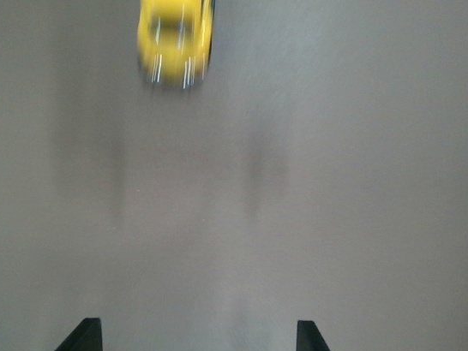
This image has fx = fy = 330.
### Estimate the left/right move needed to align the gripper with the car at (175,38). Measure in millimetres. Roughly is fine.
About 16 millimeters left, I think.

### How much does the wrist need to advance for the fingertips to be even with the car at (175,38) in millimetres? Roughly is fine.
About 40 millimeters, forward only.

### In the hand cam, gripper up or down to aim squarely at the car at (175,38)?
In the picture, up.

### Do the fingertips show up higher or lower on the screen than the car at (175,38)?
The fingertips are lower in the frame.

